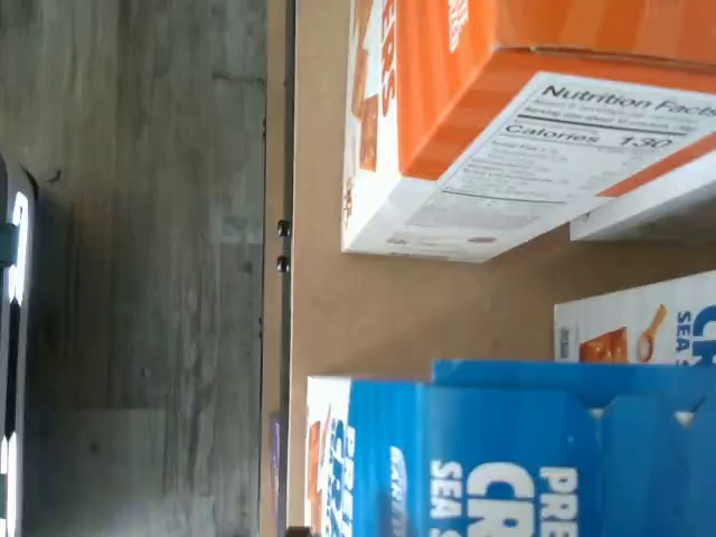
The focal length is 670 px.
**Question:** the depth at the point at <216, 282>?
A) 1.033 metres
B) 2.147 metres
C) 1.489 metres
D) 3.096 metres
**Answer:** A

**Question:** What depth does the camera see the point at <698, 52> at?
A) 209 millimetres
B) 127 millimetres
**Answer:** B

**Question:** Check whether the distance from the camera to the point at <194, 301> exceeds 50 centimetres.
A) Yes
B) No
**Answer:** A

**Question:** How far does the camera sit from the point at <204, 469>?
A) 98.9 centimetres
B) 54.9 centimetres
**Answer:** A

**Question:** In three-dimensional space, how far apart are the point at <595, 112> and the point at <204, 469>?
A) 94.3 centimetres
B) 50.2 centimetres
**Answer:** A

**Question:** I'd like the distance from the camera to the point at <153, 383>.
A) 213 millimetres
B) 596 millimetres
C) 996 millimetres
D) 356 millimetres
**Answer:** C

